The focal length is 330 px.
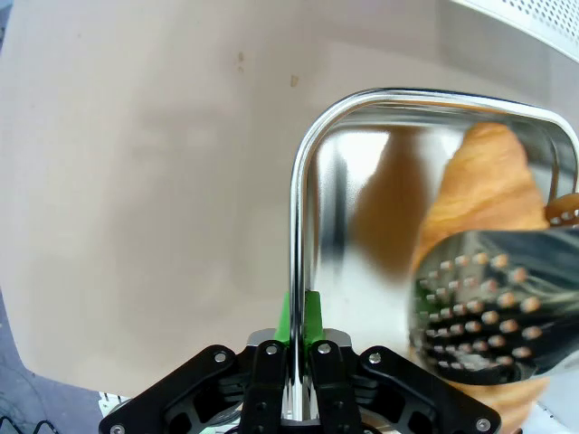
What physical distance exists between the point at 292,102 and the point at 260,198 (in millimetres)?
102

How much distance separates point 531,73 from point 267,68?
0.367m

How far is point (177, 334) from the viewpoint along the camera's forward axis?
353 millimetres

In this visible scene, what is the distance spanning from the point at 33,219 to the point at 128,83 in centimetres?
19.3

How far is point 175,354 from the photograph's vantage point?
1.178ft

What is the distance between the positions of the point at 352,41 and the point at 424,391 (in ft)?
1.078

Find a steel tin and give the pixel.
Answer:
[298,181]

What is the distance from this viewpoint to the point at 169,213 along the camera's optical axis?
0.323 metres

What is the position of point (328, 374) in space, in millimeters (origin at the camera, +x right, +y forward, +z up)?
(12, 91, -46)

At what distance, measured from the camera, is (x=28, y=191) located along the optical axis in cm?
29.4

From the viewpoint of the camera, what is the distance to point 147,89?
11.50 inches

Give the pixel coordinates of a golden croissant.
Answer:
[479,190]

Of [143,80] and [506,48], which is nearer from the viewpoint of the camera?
[143,80]

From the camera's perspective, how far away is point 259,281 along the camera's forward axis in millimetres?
350

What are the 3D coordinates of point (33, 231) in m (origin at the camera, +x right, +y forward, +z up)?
(-0.301, 0.304, -0.011)

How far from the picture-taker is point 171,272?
33.6 centimetres

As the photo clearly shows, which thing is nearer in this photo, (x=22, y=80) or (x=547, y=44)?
(x=22, y=80)

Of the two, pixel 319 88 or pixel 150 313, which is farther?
pixel 150 313

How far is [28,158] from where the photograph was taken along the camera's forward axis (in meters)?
0.286
